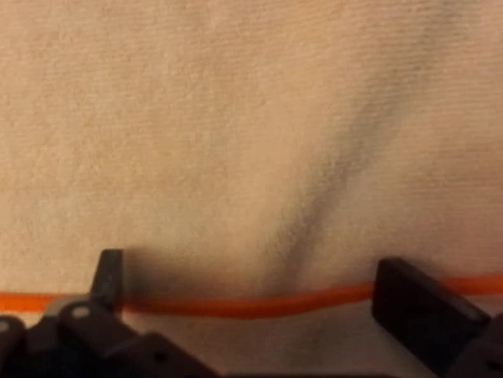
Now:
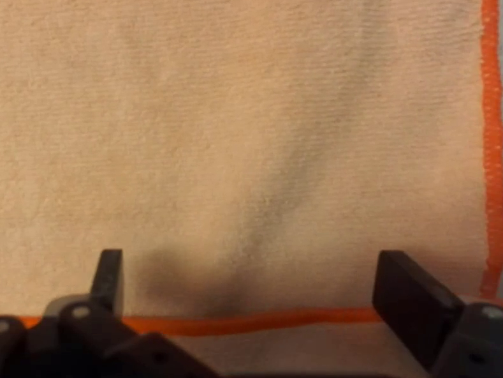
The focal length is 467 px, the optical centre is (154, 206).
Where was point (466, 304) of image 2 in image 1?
on the gripper
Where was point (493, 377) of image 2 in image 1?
on the gripper
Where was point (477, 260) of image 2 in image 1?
out of view
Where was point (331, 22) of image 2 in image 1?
out of view
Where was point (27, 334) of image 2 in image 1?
on the gripper
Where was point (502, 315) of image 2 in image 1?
on the gripper
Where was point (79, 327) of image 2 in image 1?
on the gripper
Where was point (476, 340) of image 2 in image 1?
on the gripper
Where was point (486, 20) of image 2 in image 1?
out of view
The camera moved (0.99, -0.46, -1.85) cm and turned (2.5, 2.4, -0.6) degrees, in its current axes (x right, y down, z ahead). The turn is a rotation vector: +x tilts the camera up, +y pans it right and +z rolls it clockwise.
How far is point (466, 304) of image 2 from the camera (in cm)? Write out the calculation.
Match in image 1: it moves with the camera, so can't triangulate
Estimated depth: about 11.9 cm
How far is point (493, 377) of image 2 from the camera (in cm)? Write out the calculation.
Match in image 1: it moves with the camera, so can't triangulate
Estimated depth: about 8.6 cm
